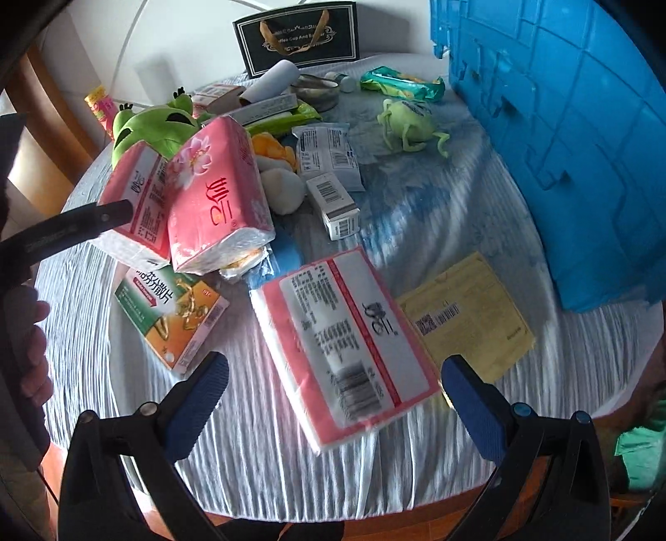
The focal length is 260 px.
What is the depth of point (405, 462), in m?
0.15
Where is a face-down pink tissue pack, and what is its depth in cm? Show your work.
Position in the image: (349, 341)
Edges: (281, 375), (404, 316)
Size in the image = sqrt((404 - 281)^2 + (375 - 316)^2) = 136 px
Actual size: about 8.3 cm
Distance = focal length * actual size / size in the image = 260 * 8.3 / 136 = 15.9 cm
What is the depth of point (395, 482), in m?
0.15
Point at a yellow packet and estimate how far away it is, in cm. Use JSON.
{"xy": [465, 316], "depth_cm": 18.4}
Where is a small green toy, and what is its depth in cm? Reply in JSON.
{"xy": [407, 121], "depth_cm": 24.8}
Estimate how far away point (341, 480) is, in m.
0.15
